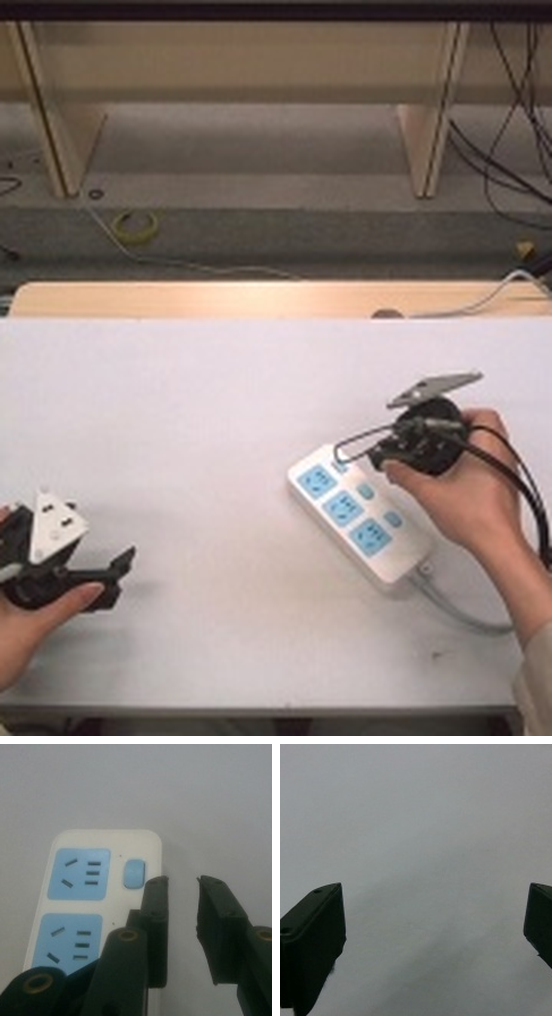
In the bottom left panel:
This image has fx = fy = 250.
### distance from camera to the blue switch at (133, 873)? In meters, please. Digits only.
0.138

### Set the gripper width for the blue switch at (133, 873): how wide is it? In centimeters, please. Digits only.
1.2

